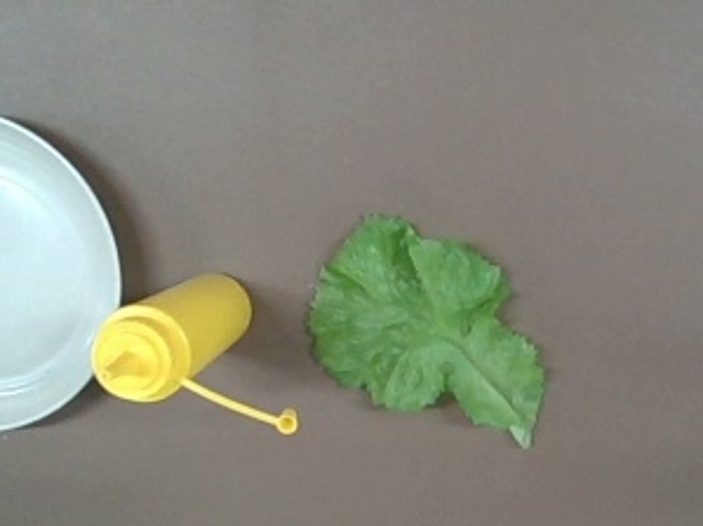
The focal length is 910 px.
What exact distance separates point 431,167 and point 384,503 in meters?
0.219

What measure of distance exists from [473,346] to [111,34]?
0.286 meters

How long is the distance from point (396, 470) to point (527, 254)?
6.43 inches

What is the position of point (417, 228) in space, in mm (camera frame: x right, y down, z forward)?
(41, -20, 562)

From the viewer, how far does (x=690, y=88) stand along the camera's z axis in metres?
0.531

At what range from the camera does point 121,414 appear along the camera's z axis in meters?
0.599

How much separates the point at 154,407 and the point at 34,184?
0.156 metres

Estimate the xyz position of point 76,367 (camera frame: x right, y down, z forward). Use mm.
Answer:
(-170, 66, 582)

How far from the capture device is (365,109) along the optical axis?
55.6 centimetres

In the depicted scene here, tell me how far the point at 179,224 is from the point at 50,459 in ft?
0.592

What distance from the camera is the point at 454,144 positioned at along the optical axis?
553 mm

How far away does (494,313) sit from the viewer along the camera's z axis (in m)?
0.556

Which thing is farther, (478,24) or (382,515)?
(382,515)

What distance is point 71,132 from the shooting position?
0.579 meters

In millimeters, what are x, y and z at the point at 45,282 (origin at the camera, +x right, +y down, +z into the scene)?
(-189, 14, 589)

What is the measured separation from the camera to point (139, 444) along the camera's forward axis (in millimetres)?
601

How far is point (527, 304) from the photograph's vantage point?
560mm

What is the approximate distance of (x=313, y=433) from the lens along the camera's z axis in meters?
0.586

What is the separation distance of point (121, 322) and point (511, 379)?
24.1 cm
